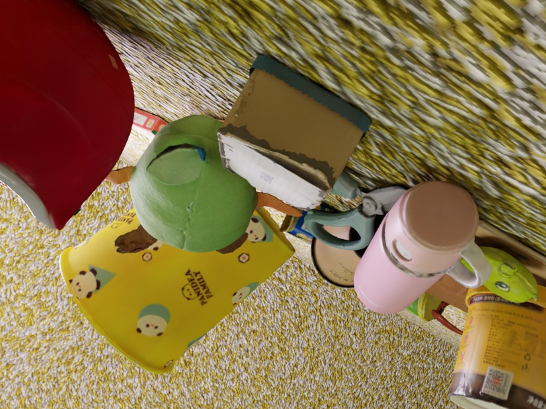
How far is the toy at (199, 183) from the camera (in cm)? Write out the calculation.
Opposite edges: (106, 177), (299, 214)
Real size across the view ~ 20.2 cm
Size in pixels = sqrt((299 - 106)**2 + (214 - 177)**2) = 197 px
Focal length ~ 620 px
Depth = focal length * real size / size in pixels = 620 * 20.2 / 197 = 63.6 cm
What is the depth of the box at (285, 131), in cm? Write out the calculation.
Opposite edges: (233, 105), (344, 169)
Real size across the view ~ 9.4 cm
Size in pixels = sqrt((344 - 233)**2 + (169 - 105)**2) = 128 px
Depth = focal length * real size / size in pixels = 620 * 9.4 / 128 = 45.5 cm
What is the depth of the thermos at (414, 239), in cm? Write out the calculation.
Opposite edges: (354, 271), (476, 231)
Real size across the view ~ 10.6 cm
Size in pixels = sqrt((476 - 354)**2 + (271 - 231)**2) = 128 px
Depth = focal length * real size / size in pixels = 620 * 10.6 / 128 = 51.3 cm
